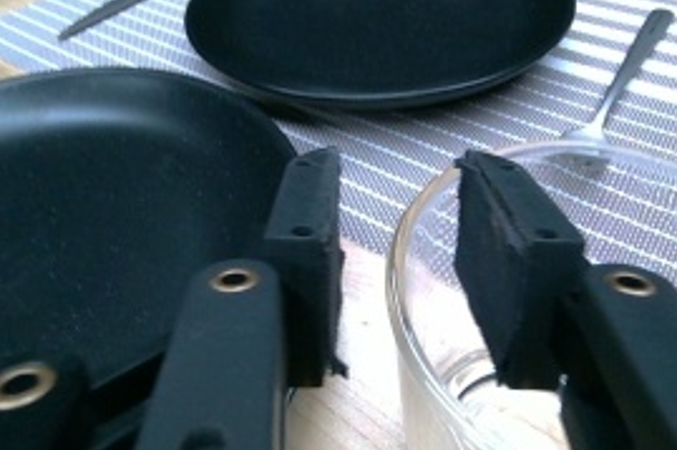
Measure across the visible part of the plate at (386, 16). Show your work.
Real size ≈ 20.1 cm
Edge pixels: (187, 15), (572, 15)
Apparent size = 572 - 187 = 385 px
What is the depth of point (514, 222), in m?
0.08
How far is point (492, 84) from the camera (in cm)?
23.7
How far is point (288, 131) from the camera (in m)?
0.26
